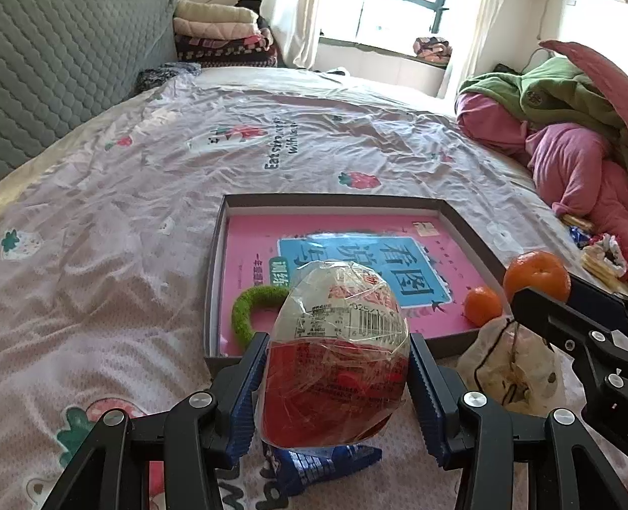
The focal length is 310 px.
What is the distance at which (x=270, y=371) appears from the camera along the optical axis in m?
0.095

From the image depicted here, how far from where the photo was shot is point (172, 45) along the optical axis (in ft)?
4.308

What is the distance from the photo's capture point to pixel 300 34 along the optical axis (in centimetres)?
207.4

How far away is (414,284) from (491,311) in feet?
0.288

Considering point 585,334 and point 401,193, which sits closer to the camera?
point 585,334

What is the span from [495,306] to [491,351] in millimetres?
87

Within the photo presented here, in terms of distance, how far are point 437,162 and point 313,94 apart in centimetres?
64.2

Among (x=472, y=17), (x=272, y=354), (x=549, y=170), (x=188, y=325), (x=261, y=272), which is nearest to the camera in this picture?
(x=272, y=354)

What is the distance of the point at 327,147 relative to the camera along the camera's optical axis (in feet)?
1.905

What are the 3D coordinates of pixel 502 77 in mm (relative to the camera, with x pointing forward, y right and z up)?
(839, 672, 660)

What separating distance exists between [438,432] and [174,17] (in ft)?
6.626

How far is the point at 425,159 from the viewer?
0.606 meters

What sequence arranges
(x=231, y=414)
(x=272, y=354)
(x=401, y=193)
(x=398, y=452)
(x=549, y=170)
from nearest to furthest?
(x=231, y=414) < (x=272, y=354) < (x=398, y=452) < (x=401, y=193) < (x=549, y=170)

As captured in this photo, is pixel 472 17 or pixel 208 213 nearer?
pixel 208 213

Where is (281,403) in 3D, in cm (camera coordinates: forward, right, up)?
(8.7, -1.1, -4.6)

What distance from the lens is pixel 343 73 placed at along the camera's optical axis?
2.144m

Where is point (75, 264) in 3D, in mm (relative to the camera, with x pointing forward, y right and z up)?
(263, -260, -8)

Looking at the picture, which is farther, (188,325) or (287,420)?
(188,325)

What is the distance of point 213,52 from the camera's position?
1473 millimetres

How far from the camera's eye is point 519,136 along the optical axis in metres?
0.757

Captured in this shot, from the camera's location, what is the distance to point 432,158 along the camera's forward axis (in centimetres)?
62.1

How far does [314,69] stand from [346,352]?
113.41 inches

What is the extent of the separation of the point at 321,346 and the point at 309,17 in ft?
8.994
